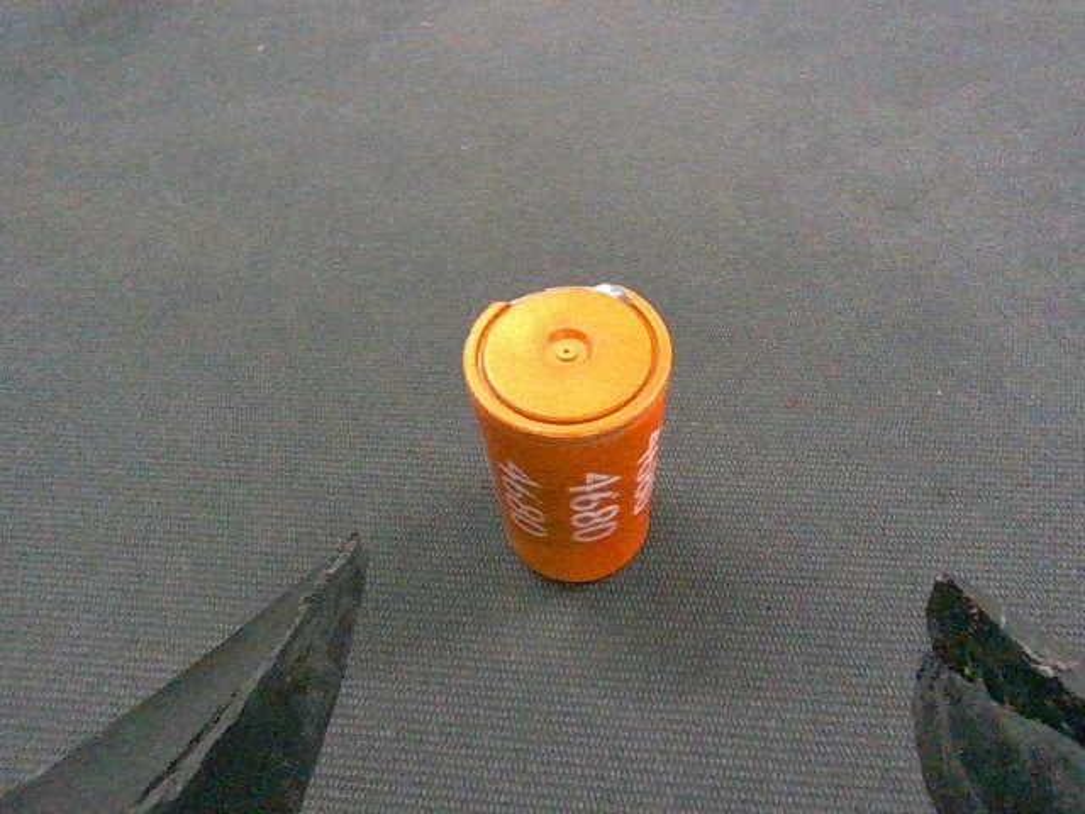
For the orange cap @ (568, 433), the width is 0.042 meters.
